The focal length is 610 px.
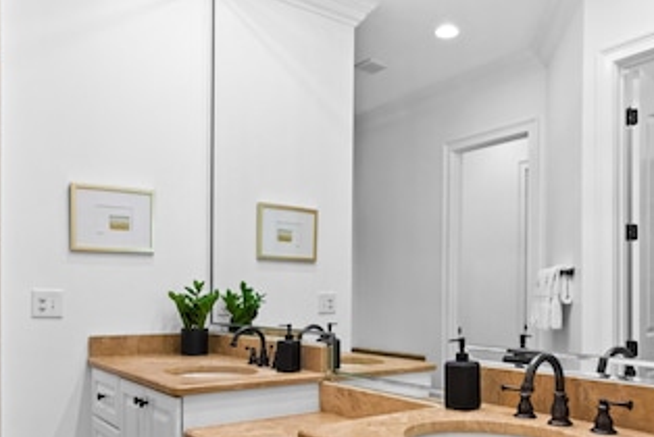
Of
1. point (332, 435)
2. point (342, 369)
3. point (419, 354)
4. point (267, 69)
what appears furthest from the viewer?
point (267, 69)

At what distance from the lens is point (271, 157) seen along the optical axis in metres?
2.53

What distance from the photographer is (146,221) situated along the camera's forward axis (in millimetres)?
2767

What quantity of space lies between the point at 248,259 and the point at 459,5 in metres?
1.35

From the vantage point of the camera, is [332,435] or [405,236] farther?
[405,236]

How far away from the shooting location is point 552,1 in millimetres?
1442

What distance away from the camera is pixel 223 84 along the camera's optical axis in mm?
2870

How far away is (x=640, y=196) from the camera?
1219mm

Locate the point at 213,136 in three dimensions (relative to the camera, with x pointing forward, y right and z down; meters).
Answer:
(2.92, -0.52, -0.36)

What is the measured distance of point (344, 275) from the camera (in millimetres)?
2027

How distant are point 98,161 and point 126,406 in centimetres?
110

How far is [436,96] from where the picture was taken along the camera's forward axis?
169 centimetres

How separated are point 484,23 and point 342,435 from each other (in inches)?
43.5

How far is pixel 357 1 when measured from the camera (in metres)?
2.16

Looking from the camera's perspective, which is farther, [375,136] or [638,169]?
[375,136]

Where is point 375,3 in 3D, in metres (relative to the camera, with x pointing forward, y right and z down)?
(2.07, 0.16, -0.69)

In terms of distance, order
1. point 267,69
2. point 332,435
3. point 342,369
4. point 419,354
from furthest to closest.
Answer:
point 267,69 > point 342,369 > point 419,354 > point 332,435

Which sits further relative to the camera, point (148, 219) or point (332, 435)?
point (148, 219)

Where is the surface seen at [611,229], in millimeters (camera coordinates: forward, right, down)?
(1260, 600, 28)

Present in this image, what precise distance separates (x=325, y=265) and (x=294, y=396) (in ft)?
1.54

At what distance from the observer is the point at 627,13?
127 centimetres

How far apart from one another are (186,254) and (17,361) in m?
0.82

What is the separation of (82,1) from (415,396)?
2.19 m
